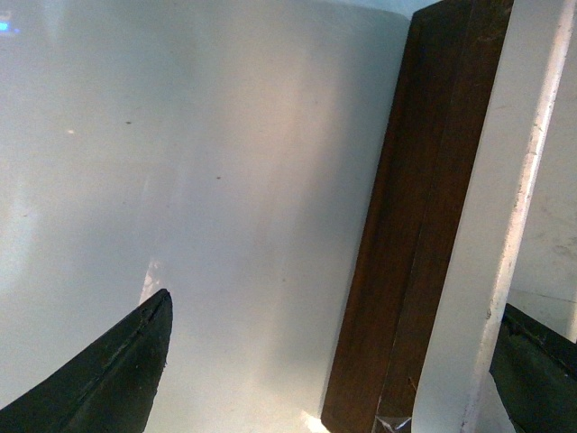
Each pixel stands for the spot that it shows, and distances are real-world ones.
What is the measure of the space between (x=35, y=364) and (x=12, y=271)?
4.8 cm

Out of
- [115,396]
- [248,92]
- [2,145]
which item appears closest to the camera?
[115,396]

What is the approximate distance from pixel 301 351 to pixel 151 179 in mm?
166

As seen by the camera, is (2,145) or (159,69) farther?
(159,69)

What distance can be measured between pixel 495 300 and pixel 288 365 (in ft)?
0.68

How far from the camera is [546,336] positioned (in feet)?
0.26

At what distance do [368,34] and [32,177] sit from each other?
0.24 metres

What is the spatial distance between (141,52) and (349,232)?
0.19m

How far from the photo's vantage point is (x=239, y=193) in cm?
22.7

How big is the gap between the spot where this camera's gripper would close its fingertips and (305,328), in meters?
0.18

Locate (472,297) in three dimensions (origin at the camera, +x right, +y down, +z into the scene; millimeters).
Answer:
(45, 19, 87)

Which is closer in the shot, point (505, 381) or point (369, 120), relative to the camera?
point (505, 381)

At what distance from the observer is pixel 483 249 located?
0.283 ft

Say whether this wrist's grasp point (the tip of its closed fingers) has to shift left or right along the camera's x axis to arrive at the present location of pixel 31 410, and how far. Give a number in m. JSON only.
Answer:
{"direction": "left", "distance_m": 0.052}

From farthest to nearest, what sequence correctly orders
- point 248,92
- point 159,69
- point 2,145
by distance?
point 248,92 > point 159,69 > point 2,145

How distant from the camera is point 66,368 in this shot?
71mm

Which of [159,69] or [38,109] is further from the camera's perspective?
[159,69]

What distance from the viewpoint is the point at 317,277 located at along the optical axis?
0.27m

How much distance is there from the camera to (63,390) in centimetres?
6.6

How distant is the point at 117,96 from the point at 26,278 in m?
0.10

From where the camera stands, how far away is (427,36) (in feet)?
0.89

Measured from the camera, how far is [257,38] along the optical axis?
223 millimetres

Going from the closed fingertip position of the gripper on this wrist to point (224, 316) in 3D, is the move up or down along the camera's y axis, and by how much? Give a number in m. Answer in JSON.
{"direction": "down", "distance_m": 0.039}

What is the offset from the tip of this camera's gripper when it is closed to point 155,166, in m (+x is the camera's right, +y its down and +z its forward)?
(-0.081, -0.052, 0.097)

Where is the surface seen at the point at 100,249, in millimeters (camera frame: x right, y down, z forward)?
(-99, 15, 187)

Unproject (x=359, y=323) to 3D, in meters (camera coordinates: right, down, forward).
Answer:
(0.053, 0.077, 0.270)

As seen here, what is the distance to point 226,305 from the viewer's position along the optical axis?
23.1cm
